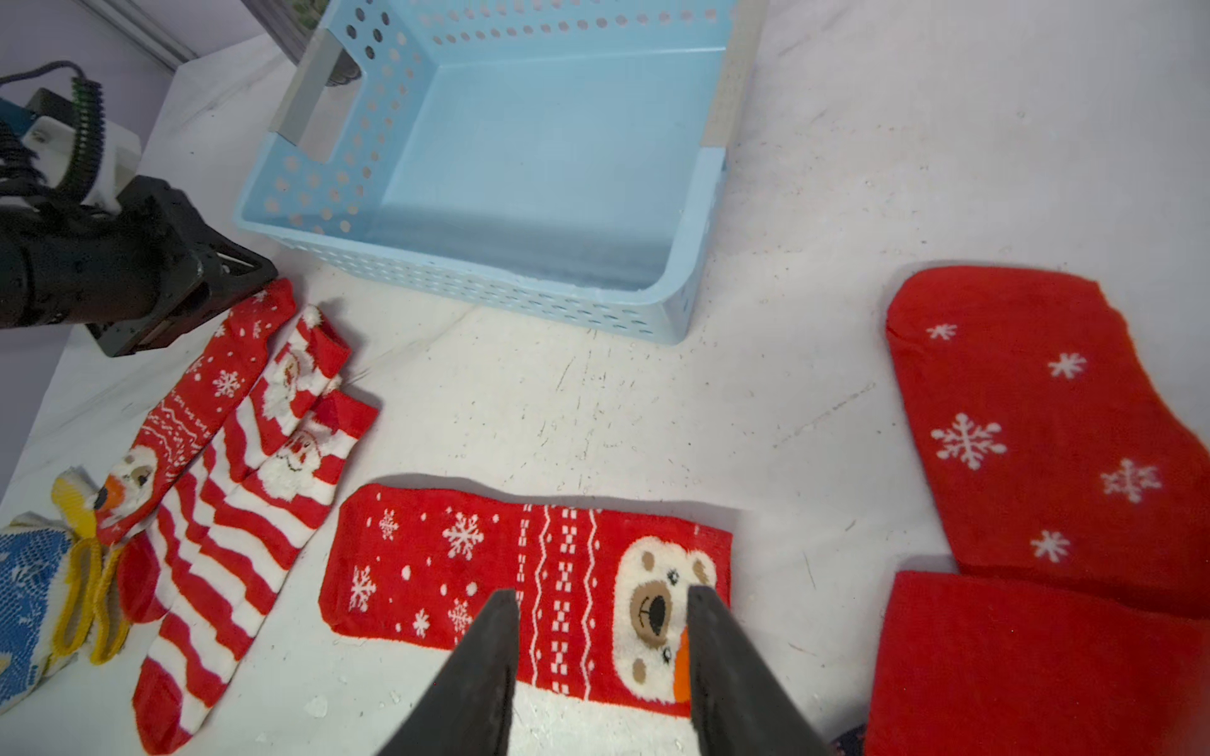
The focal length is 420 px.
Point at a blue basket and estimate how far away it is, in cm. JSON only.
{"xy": [523, 174], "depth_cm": 31.1}
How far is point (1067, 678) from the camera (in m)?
0.15
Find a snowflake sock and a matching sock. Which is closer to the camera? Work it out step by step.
Snowflake sock: pixel (1065, 468), depth ≈ 17.1 cm
Matching sock: pixel (191, 413), depth ≈ 35.2 cm
Compare the depths: 17.1 < 35.2
Closer to the camera: snowflake sock
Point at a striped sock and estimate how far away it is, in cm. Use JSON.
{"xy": [271, 510], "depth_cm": 29.5}
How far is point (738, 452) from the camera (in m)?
0.22
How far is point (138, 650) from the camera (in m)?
0.31
